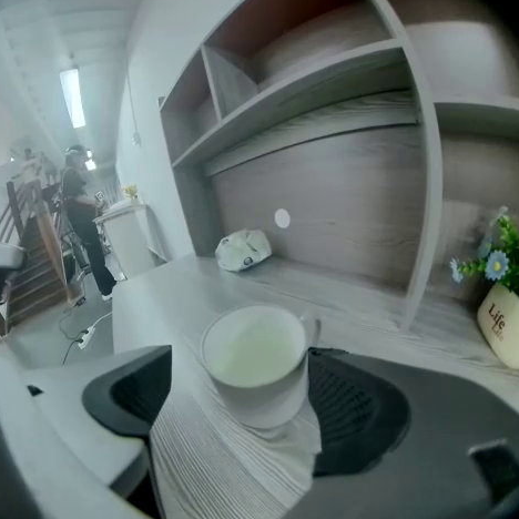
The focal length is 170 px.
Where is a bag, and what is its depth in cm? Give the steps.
Position in the image: (245, 247)
Opposite edges: (216, 260), (268, 239)
Size in the image = √((268 − 216)² + (260 − 239)²) = 56 px
Real size ≈ 15.7 cm
Depth = focal length × real size / size in the image = 170 × 15.7 / 56 = 47.7 cm
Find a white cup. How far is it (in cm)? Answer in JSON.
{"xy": [253, 350], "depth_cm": 11.2}
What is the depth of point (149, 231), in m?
2.148
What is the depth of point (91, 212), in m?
1.167
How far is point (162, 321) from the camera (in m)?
0.317
